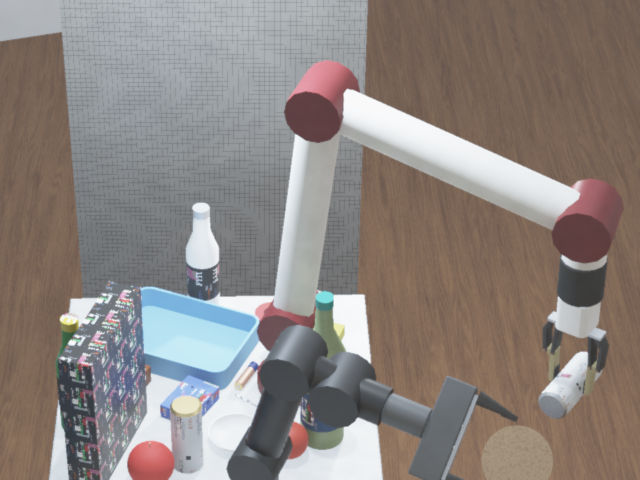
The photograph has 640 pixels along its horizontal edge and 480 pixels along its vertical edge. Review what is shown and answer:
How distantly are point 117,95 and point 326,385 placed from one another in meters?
1.06

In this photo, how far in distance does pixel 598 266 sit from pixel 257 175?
98.3cm

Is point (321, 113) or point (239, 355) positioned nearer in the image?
point (321, 113)

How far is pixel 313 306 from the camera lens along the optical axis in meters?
3.02

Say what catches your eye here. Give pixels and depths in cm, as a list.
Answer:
- bottle (202, 258): 321.2 cm
- can (187, 434): 289.5 cm

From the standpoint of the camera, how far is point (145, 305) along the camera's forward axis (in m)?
3.31

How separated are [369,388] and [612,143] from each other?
10.023ft

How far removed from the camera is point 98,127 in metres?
3.46

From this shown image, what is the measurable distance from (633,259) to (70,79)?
84.17 inches

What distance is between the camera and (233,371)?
3.14 m

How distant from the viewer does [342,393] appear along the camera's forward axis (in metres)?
2.57

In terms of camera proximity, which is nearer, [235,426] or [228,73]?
[235,426]

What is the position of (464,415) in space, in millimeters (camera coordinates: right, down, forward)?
(212, 257, 2573)

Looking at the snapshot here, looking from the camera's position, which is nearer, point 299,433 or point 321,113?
point 321,113

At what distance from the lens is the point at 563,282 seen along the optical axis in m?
2.78

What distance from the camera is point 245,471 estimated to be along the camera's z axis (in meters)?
2.72

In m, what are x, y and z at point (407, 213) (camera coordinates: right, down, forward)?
(0.257, -0.078, 5.156)

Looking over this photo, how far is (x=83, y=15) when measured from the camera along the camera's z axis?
10.859 ft
